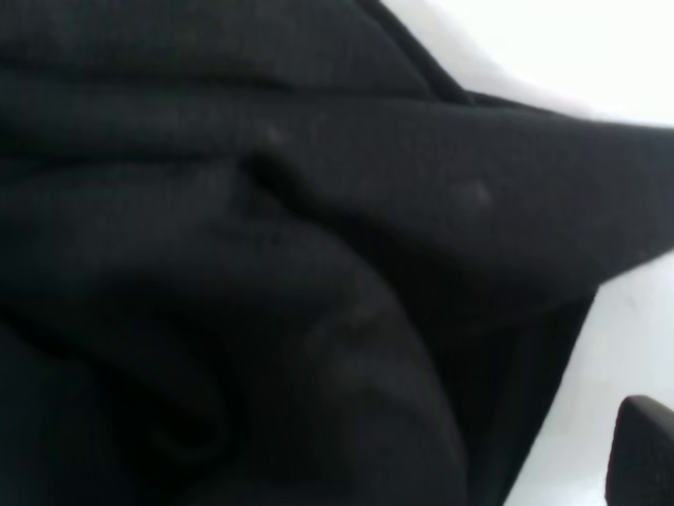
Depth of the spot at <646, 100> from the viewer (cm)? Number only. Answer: 11.8
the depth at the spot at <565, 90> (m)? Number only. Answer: 0.117
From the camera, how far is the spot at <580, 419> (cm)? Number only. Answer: 14.0
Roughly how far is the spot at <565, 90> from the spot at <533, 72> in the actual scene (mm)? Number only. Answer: 7
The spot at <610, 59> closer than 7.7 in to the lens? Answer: Yes.
